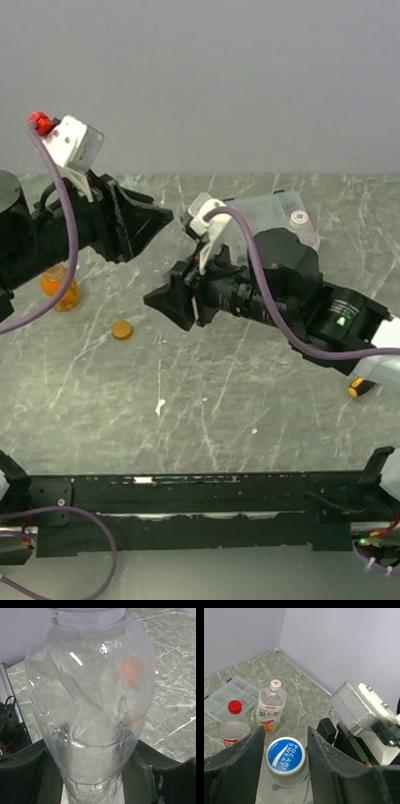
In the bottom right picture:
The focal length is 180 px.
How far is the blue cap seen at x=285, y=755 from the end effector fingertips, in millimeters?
27 millimeters

